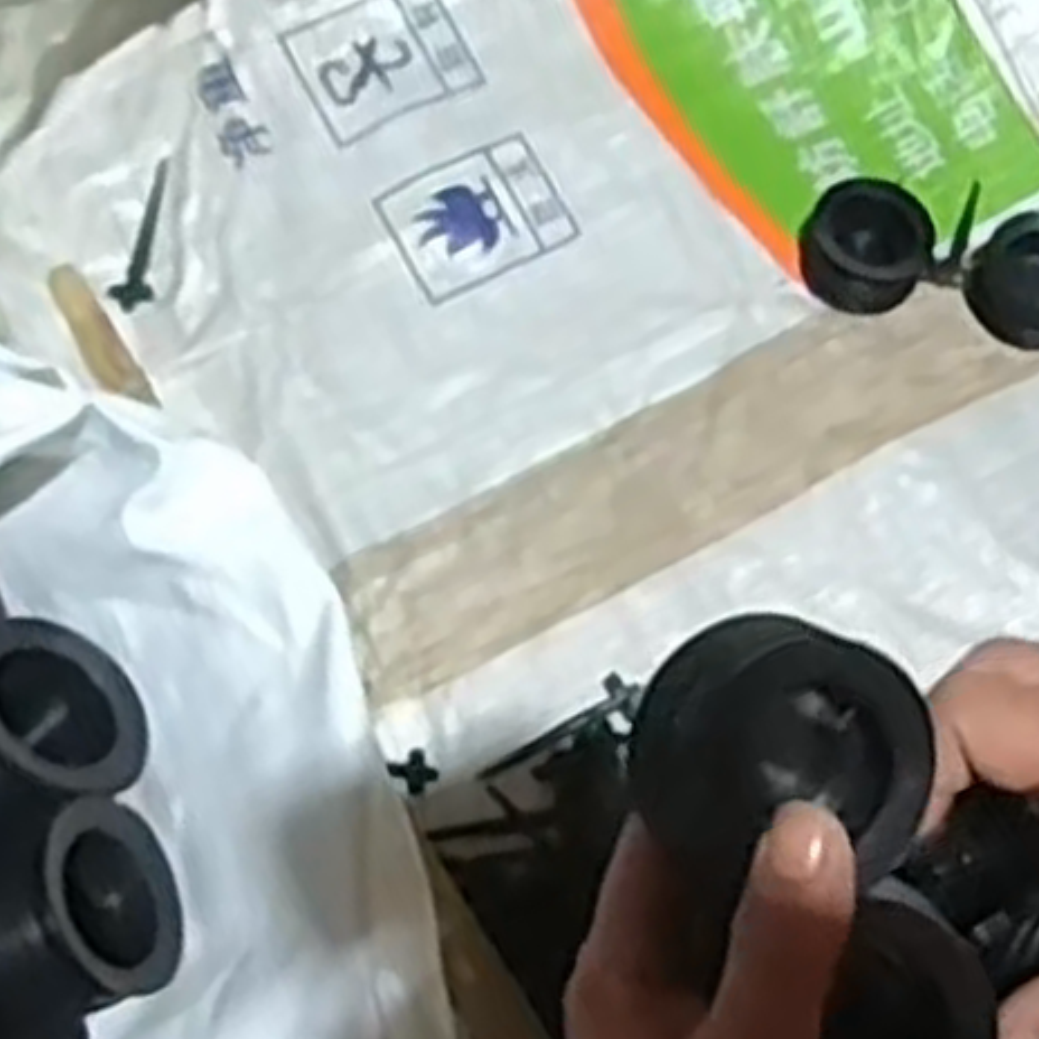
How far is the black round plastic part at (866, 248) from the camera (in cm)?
80.0
